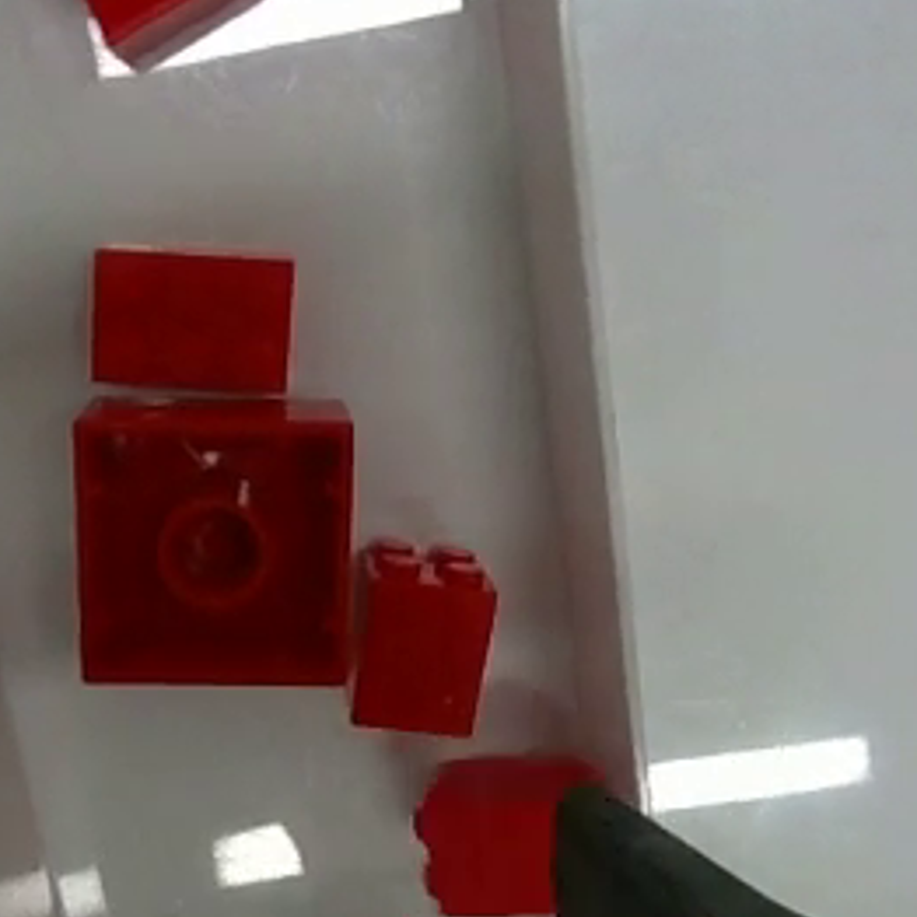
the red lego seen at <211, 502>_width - 31 millimeters
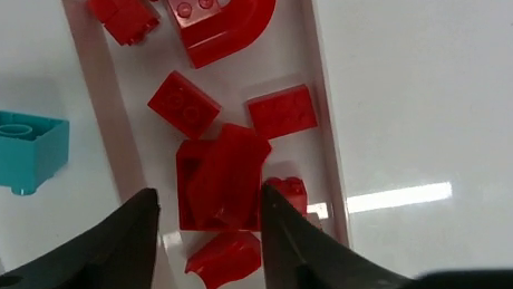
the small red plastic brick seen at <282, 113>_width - 16 millimeters
